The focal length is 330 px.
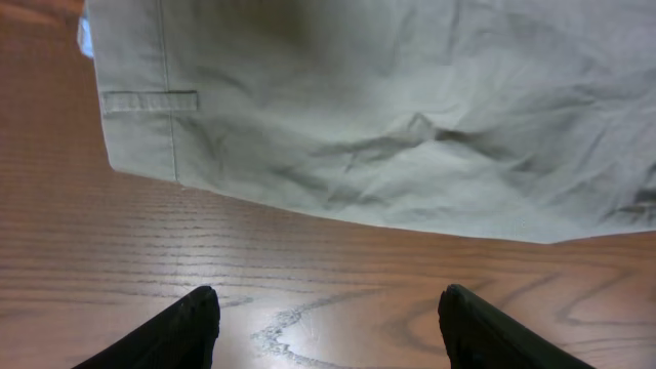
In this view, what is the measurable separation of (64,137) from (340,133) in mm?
181

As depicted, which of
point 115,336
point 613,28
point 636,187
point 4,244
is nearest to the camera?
point 4,244

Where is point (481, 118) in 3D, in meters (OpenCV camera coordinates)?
(0.128, -0.057, 0.282)

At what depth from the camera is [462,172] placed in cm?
28.5

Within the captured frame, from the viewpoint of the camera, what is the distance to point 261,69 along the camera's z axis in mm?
228

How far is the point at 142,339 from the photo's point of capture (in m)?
0.063

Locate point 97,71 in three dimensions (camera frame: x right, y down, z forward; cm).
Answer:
(-14.2, -6.9, 20.1)

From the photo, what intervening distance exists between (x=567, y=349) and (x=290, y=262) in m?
0.326

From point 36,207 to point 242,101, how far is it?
0.476ft

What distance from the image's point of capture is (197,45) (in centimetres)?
21.3

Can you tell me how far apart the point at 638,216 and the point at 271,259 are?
0.385 metres

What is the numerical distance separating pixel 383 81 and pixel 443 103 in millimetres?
56

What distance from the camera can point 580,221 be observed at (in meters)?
0.335

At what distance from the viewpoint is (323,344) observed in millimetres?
275

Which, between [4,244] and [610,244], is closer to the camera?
[4,244]

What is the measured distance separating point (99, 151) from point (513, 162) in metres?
0.325

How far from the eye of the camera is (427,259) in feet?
0.962

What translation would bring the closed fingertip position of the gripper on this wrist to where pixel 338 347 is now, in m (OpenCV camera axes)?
(0.008, 0.104, 0.184)

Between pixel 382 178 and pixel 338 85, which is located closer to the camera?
pixel 338 85

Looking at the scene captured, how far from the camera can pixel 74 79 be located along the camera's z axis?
20.5cm

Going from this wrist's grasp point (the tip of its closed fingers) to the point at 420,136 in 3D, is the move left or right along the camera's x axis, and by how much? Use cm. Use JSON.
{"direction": "right", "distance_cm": 7.4}

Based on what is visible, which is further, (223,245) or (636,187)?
(636,187)

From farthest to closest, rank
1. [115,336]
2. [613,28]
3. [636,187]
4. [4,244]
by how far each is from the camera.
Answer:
[636,187] → [613,28] → [115,336] → [4,244]

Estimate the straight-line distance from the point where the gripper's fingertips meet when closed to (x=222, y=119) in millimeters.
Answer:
168

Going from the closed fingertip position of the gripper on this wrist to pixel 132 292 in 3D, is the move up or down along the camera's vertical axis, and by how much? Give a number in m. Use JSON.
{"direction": "down", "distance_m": 0.041}

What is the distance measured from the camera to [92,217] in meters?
0.217

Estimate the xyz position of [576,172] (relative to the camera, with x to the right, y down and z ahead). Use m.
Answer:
(0.241, -0.012, 0.322)
